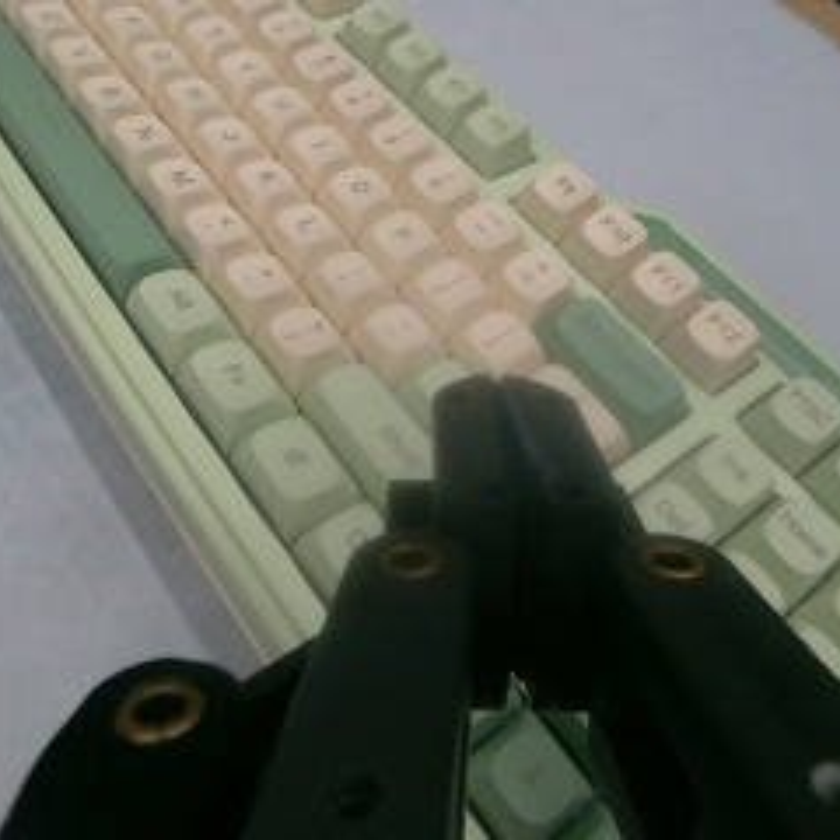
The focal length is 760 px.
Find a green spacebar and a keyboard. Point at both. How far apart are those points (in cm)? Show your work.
Green spacebar: at (113, 232), depth ≈ 17.4 cm
Keyboard: at (306, 236), depth ≈ 18.3 cm
Difference across the image ≈ 4.3 cm
Depth difference = 18.3 - 17.4 = 0.9 cm
Straight-line distance = √(difference across the image² + depth difference²) = √(4.3² + 0.9²) = 4.4 cm
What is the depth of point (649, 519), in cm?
15.5
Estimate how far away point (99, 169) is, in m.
0.19
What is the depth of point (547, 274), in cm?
18.5
